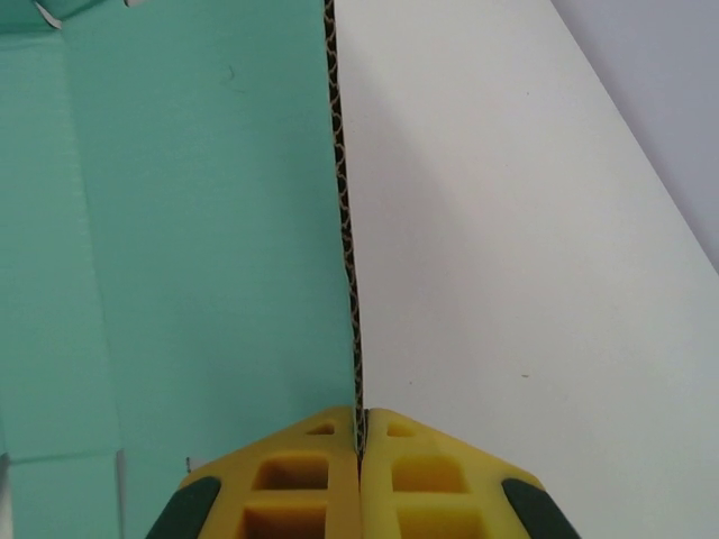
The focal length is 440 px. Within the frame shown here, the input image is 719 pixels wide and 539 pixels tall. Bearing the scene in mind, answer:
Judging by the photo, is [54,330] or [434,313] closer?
[54,330]

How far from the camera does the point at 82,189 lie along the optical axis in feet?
0.587

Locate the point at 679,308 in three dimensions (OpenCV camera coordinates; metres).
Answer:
(0.274, 0.034, 0.375)

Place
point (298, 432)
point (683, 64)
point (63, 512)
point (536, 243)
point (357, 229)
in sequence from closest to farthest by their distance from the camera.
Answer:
point (298, 432) < point (63, 512) < point (357, 229) < point (536, 243) < point (683, 64)

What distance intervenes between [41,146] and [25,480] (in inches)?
5.11

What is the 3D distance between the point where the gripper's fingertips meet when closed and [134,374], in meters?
0.123

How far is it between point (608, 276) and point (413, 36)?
0.236 meters

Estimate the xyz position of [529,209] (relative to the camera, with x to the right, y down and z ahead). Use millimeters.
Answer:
(123, -44, 322)

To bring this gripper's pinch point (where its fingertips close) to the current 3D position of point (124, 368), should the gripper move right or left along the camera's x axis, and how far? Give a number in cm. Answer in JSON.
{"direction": "left", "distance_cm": 9.7}

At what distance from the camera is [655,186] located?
0.407m

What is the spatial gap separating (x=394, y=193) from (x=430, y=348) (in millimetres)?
97

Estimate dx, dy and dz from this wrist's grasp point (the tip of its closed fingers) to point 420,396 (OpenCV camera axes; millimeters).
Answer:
(32, 36, 151)

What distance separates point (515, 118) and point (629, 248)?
0.482ft

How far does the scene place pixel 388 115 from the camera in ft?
0.939

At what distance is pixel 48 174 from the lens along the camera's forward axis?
0.582 feet

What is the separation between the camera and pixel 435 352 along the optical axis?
0.256 metres

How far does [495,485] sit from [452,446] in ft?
0.042

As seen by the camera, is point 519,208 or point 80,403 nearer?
point 80,403

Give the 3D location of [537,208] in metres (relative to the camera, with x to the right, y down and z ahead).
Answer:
(0.131, -0.045, 0.327)

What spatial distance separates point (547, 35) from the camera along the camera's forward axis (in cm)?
39.2

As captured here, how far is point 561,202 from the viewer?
34.0 centimetres

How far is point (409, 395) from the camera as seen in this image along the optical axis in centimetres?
24.1

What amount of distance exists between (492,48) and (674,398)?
1.027 feet

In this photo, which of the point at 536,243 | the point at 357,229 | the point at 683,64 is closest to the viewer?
the point at 357,229

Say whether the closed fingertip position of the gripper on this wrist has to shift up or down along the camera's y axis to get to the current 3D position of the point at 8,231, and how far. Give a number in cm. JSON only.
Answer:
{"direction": "up", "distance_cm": 5.0}

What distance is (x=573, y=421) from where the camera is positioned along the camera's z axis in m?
0.289

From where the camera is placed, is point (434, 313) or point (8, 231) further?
point (434, 313)
